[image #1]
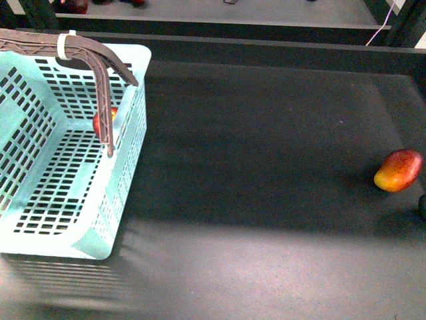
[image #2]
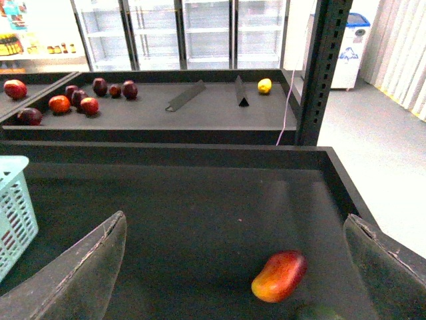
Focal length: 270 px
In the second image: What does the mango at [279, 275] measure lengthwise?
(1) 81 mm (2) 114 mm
(2)

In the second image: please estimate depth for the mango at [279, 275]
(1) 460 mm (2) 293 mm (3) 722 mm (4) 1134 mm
(1)

